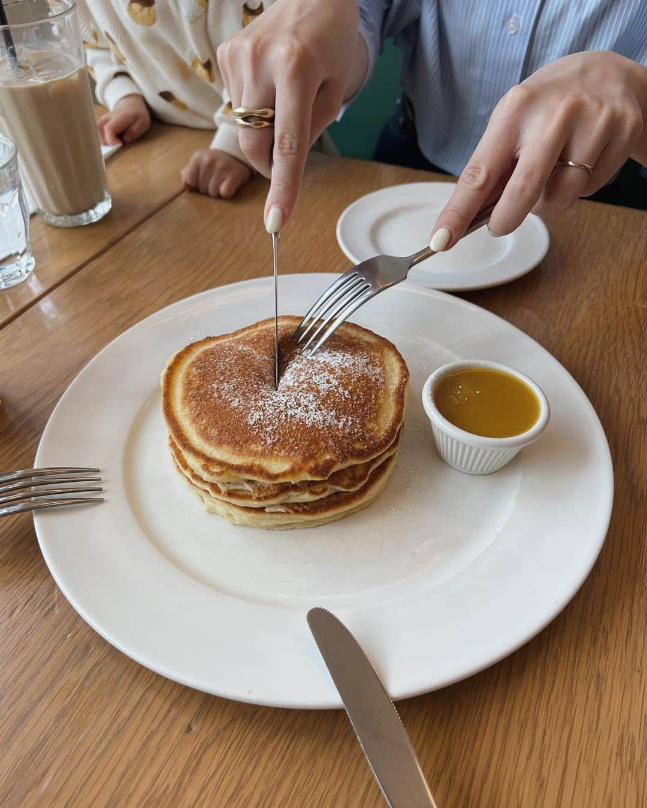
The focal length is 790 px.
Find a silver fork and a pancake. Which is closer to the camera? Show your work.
Silver fork: pixel (360, 291), depth ≈ 44.0 cm
Pancake: pixel (290, 416), depth ≈ 39.1 cm
Depths: 39.1 < 44.0
Answer: pancake
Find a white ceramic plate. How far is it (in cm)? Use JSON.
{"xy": [358, 565], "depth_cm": 37.4}
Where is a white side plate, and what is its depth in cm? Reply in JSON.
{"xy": [411, 233], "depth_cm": 56.5}
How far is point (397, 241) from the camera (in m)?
0.558
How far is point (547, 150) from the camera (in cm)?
41.9
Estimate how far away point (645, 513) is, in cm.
39.2
